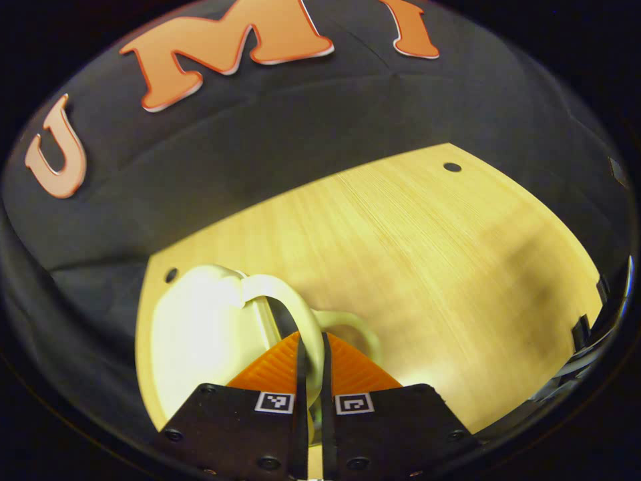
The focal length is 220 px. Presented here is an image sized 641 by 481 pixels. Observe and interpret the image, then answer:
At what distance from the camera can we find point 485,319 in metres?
0.249

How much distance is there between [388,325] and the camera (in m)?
0.302

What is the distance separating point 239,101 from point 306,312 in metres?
0.410

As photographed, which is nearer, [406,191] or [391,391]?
[391,391]

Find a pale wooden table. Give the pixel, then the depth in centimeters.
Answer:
(421,267), 35.2 centimeters

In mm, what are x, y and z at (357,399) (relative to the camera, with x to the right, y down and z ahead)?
(16, 71, 61)

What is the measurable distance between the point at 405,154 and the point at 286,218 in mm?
439

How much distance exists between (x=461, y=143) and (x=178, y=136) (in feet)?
2.599

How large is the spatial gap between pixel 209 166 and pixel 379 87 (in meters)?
0.428

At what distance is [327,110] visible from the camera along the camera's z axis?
0.374 m

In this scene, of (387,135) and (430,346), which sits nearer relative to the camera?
(430,346)

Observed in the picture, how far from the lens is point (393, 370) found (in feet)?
0.813

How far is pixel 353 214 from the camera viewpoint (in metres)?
0.481

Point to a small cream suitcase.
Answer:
[194,334]

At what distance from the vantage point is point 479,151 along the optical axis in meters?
0.562

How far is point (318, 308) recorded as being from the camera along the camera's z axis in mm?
352

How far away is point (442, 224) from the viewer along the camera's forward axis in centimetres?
39.6

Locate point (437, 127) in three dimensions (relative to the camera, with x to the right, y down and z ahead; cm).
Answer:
(34.3, -37.1, 47.0)

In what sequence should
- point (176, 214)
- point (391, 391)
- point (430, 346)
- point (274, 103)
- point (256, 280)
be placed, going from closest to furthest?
point (391, 391)
point (256, 280)
point (430, 346)
point (274, 103)
point (176, 214)
